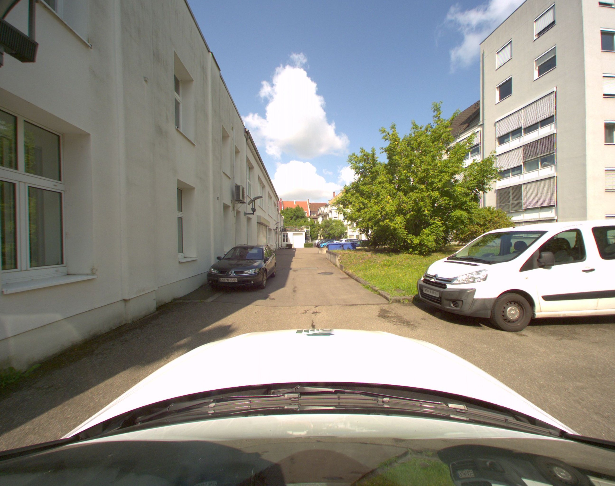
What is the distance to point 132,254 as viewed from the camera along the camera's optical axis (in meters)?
4.52

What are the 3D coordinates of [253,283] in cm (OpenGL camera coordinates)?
(-203, -142, -792)

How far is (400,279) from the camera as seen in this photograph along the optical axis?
816 cm

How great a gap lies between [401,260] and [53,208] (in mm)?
12100

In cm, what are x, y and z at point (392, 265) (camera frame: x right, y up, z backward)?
(386, -113, -1099)

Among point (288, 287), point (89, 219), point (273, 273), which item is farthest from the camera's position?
point (273, 273)

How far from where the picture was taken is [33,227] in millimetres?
2818

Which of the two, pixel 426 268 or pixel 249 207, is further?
pixel 249 207

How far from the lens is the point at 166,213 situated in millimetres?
5560

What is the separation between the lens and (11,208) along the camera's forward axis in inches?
103

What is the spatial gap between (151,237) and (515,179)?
2600 cm

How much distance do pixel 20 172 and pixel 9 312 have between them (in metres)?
1.58

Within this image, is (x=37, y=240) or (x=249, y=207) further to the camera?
(x=249, y=207)

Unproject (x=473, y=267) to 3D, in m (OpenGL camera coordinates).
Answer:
(3.17, -0.50, -4.49)

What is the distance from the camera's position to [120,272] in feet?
14.6

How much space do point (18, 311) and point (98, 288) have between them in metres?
1.09

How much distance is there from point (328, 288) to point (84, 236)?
20.1ft

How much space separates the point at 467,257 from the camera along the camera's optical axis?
5.04m

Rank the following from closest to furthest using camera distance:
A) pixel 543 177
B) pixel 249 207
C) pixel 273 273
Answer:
pixel 273 273, pixel 249 207, pixel 543 177

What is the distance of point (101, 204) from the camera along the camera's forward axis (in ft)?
14.3

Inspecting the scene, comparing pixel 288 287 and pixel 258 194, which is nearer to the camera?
pixel 288 287

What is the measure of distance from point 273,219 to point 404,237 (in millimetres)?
22670

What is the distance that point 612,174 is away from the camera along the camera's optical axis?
15702mm
